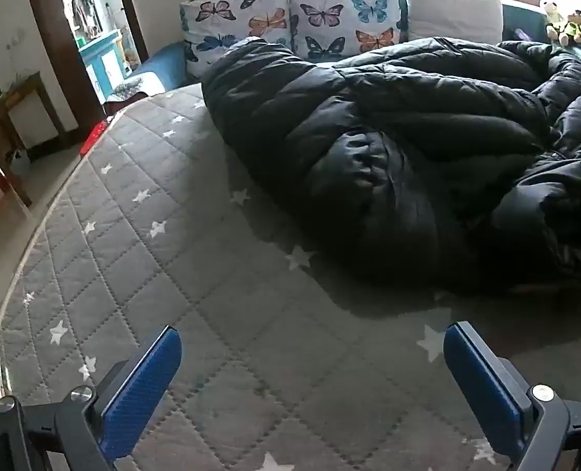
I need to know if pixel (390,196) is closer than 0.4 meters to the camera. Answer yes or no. Yes
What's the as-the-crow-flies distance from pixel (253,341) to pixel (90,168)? 0.456 meters
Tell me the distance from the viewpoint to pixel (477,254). 0.216 meters
